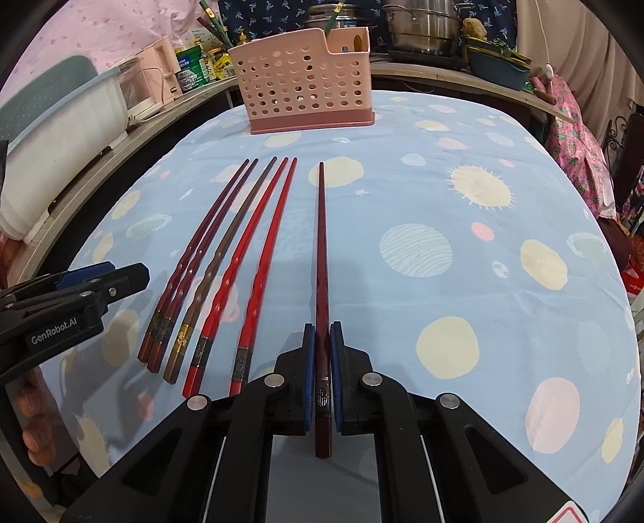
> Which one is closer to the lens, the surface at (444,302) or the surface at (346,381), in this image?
the surface at (346,381)
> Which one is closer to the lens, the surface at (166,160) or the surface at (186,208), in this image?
the surface at (186,208)
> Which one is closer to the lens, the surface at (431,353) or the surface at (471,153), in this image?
the surface at (431,353)
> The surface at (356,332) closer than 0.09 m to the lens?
no
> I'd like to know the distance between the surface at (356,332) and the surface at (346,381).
0.051 m
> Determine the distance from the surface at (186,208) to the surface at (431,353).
0.252 m
